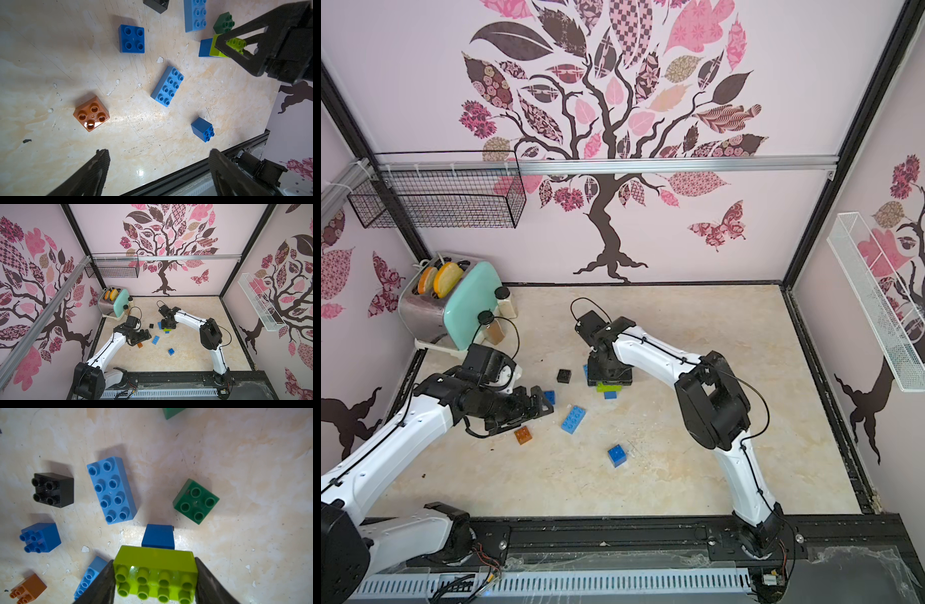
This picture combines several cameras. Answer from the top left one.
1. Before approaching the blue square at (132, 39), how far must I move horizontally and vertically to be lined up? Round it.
3 centimetres left, 8 centimetres up
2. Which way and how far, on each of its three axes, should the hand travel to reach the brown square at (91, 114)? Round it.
9 centimetres left, 0 centimetres up, 5 centimetres forward
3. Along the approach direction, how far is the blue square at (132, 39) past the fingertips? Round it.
10 centimetres
